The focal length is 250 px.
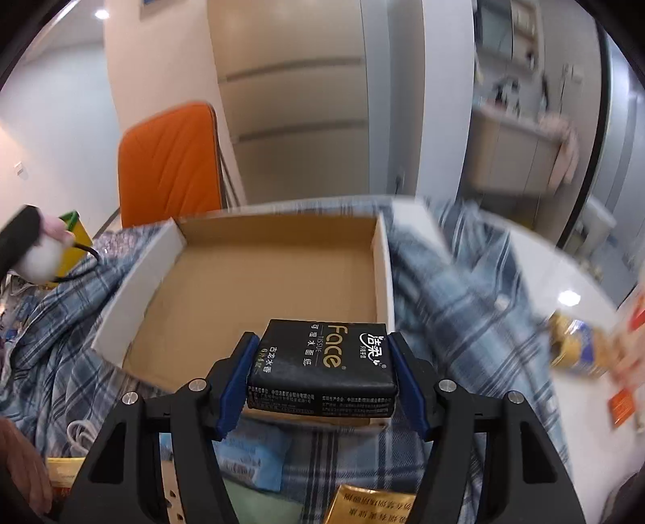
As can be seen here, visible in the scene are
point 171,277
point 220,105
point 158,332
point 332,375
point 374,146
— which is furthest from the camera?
point 374,146

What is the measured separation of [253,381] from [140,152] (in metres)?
0.549

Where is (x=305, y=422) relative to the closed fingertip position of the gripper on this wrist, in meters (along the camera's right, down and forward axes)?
(-0.011, 0.057, 0.005)

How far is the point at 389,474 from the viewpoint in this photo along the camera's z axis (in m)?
0.113

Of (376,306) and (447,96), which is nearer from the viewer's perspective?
(376,306)

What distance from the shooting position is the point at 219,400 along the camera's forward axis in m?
0.068

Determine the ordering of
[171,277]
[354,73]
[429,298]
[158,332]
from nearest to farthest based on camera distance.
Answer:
[429,298] < [158,332] < [171,277] < [354,73]

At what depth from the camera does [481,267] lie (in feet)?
0.685

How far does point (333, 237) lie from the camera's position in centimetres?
24.5

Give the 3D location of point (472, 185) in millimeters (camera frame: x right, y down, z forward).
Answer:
(805, -462, 1091)

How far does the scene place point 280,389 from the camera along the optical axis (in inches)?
3.42

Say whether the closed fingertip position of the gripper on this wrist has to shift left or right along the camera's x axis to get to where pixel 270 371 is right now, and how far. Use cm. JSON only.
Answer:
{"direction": "left", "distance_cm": 2.2}

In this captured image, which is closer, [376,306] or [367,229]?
[376,306]

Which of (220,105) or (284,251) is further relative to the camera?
(220,105)

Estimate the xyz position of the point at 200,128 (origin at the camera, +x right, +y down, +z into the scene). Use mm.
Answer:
(-203, -238, 325)

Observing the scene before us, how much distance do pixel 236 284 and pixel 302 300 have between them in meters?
0.069

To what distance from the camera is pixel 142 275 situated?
0.677 ft

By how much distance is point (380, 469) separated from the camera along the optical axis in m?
0.116

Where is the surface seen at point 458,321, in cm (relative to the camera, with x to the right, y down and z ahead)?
(9.5, 3.5, 15.3)

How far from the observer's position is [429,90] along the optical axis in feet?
2.353

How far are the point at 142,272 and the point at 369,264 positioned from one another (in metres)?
0.233

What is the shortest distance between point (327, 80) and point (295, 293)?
31.38 inches

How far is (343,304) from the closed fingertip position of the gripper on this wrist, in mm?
81

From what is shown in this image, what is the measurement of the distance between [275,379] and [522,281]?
256 millimetres

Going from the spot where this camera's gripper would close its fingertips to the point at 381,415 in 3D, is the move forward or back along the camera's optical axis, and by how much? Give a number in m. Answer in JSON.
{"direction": "back", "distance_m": 0.041}

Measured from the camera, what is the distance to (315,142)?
2.696 feet

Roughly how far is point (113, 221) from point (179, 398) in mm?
3300
